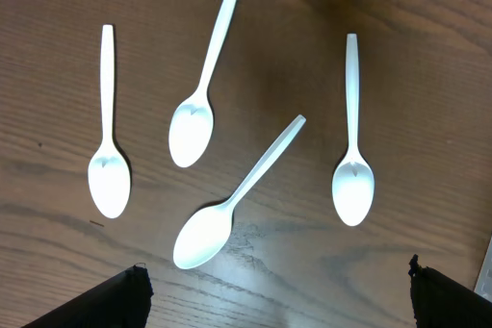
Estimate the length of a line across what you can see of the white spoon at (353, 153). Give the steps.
Physical size ≈ 17.0 cm
Endpoints: (353, 34), (353, 225)
Size in pixels = 225 - 34 = 191 px
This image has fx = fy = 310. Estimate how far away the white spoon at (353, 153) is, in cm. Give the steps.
Distance from the camera = focal length · physical size / size in pixels = 310 · 17.0 / 191 = 27.6 cm
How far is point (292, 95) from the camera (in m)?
0.277
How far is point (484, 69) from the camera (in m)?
0.278
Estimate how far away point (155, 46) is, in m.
0.274
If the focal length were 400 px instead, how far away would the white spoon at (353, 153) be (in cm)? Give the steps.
Distance from the camera = focal length · physical size / size in pixels = 400 · 17.0 / 191 = 35.6 cm
